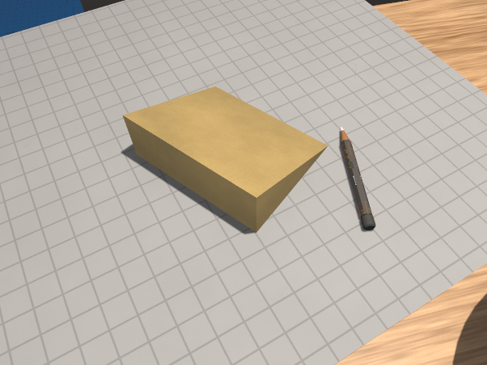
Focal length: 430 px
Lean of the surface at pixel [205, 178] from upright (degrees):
0
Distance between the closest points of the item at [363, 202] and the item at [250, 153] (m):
0.010
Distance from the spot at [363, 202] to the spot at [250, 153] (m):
0.084
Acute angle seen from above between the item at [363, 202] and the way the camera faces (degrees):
2
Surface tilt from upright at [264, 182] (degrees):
65
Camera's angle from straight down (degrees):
35
